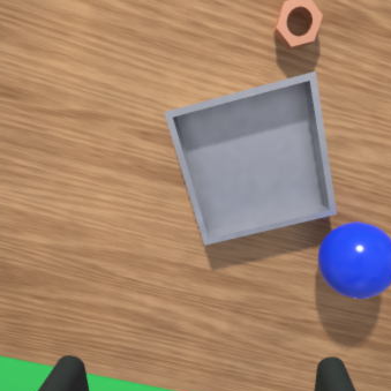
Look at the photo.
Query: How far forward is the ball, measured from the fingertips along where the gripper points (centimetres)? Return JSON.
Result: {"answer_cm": 10.7}
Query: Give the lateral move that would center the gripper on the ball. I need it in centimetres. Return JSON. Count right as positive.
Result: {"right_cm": 9.6}
